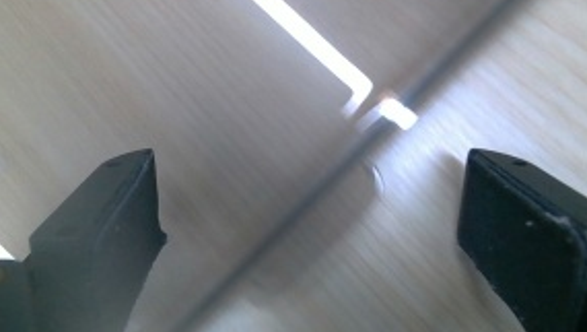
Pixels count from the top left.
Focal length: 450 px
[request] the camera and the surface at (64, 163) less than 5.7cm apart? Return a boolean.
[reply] false
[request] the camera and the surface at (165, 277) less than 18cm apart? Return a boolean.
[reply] true
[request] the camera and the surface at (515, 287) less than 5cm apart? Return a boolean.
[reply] false
